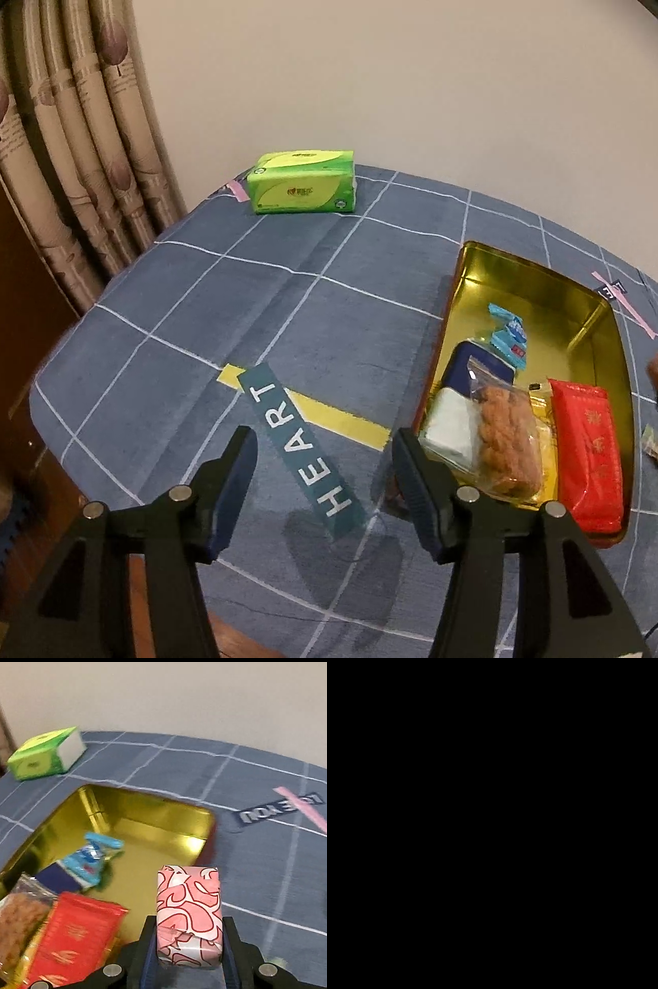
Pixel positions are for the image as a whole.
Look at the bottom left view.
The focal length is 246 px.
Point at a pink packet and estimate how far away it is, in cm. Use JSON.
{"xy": [189, 915], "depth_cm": 10.8}
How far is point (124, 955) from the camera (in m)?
0.09
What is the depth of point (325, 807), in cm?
29.1
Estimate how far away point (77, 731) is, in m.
0.40
